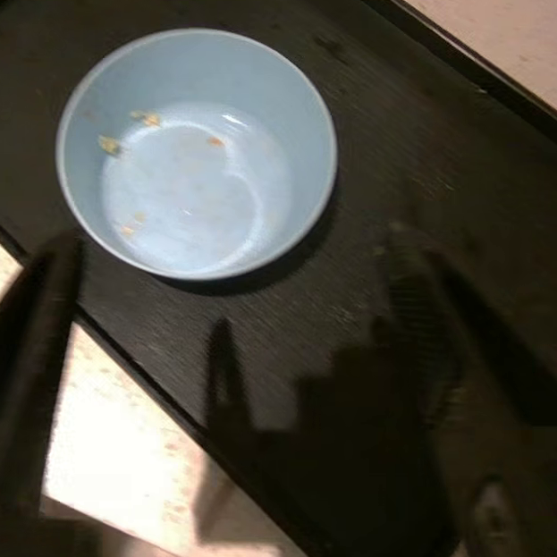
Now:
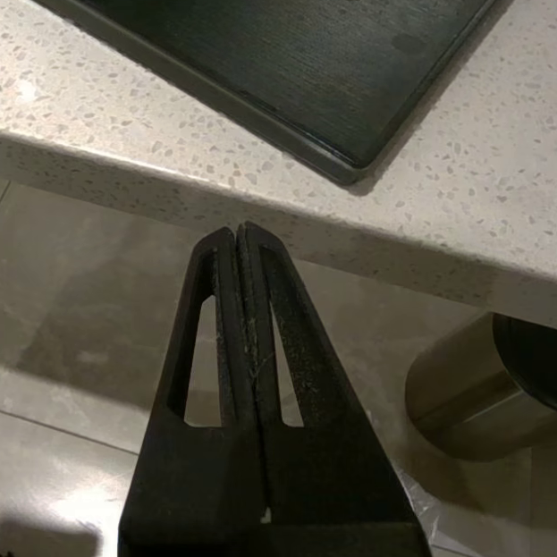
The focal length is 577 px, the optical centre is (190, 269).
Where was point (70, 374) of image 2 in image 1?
hidden
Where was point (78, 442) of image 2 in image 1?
hidden
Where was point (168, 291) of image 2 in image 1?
hidden
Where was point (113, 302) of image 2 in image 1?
hidden
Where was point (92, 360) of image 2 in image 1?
hidden
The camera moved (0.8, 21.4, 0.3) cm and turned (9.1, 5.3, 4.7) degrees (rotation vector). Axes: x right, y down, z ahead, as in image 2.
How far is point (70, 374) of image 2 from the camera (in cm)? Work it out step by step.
Same point in image 1: hidden, so can't triangulate
Depth ~ 103.7 cm
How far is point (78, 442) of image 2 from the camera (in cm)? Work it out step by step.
Same point in image 1: hidden, so can't triangulate
Depth ~ 98.4 cm
